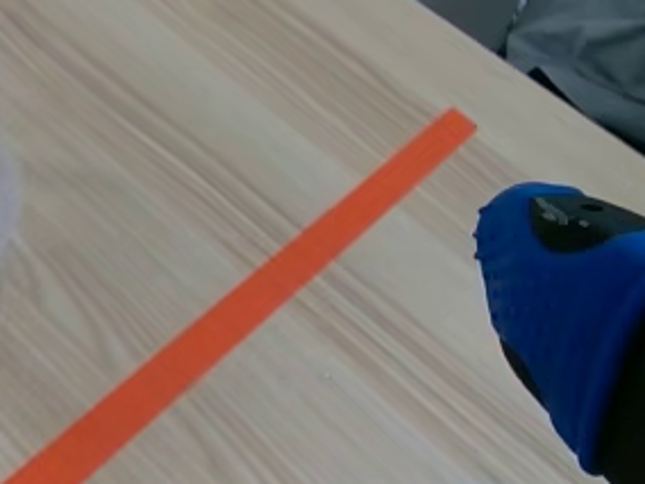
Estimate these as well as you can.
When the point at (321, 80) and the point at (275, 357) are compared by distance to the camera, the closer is the point at (275, 357).
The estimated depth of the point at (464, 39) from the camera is 552 mm.
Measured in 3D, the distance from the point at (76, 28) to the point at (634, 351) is 421 mm.
